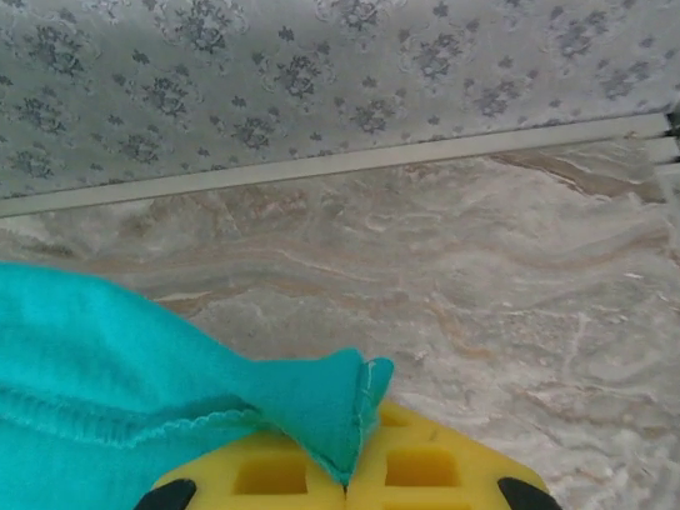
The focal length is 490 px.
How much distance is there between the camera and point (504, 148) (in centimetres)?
46.8

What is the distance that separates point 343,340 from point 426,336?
70mm

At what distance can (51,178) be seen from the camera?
512mm

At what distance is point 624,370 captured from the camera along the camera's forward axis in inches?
14.90

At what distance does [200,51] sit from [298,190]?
15.7 centimetres

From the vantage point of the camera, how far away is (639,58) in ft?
1.347

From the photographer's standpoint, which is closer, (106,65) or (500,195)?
(106,65)

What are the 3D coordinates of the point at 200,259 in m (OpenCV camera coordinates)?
(-0.132, 0.004, 0.463)

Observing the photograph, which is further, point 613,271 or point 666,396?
point 613,271

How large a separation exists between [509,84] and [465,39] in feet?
0.247

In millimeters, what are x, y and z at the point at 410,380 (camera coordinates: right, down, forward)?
(57, 101, 397)

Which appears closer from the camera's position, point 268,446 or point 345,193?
point 268,446

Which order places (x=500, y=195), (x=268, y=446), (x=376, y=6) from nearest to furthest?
(x=268, y=446) < (x=376, y=6) < (x=500, y=195)

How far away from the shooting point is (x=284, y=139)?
48.1cm

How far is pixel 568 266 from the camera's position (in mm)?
414

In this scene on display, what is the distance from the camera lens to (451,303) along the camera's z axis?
41.6cm

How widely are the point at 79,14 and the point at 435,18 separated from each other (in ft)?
0.836

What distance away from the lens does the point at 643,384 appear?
37.3 centimetres

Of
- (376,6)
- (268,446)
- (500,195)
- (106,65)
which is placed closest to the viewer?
(268,446)

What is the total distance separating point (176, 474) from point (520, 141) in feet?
1.534

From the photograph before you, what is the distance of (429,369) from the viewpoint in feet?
1.306

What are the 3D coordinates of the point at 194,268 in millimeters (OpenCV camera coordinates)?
(-137, 12, 460)

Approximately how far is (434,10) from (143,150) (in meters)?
0.304
